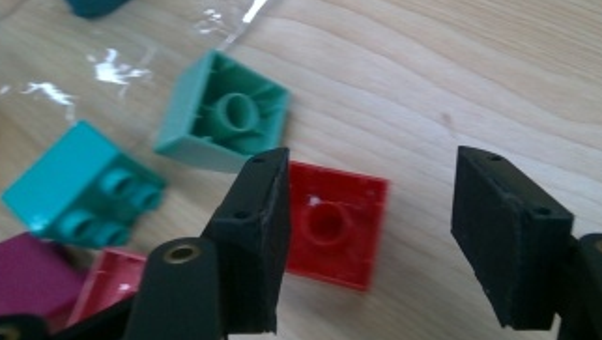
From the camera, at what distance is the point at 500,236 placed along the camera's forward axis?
7.5 cm

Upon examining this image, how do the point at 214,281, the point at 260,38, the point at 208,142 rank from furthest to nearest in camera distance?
the point at 260,38 → the point at 208,142 → the point at 214,281

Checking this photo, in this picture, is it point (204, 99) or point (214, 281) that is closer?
point (214, 281)

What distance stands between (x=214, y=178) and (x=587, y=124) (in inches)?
5.25

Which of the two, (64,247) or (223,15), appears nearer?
(64,247)

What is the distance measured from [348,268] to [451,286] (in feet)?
0.106

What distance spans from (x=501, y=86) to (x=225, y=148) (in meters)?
0.101

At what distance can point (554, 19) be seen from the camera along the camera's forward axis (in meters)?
0.147

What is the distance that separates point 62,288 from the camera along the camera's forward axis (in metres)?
0.131

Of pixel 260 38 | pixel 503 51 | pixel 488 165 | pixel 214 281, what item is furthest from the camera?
pixel 260 38

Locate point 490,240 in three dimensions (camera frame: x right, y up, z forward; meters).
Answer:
(0.038, -0.014, 0.080)

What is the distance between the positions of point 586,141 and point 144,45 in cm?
17.5

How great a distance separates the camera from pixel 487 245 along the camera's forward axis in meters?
0.081

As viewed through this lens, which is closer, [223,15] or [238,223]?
[238,223]

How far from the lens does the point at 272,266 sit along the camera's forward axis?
79 millimetres

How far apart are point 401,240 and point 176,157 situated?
0.261ft

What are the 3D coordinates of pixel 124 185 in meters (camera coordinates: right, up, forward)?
(-0.054, -0.005, 0.131)

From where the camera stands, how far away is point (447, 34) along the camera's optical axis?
0.153m

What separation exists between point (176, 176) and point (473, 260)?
0.107 m

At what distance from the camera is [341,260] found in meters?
0.128

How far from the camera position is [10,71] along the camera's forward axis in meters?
0.183

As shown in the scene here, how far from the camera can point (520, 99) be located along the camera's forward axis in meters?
0.139

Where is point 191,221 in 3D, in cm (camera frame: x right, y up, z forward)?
(-3.8, -1.8, 14.6)
